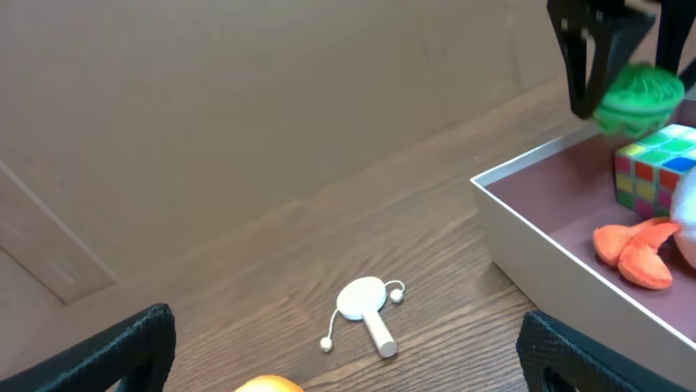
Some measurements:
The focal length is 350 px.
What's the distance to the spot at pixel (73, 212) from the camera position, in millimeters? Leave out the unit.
564
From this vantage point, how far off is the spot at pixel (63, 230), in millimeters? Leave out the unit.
573
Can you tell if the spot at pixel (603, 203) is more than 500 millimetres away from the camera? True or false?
false
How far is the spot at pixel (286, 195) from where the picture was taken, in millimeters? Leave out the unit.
614
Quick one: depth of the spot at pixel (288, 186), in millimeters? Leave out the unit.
609
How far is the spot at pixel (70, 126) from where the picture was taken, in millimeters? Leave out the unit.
511
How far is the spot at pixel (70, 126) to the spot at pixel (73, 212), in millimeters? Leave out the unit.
143
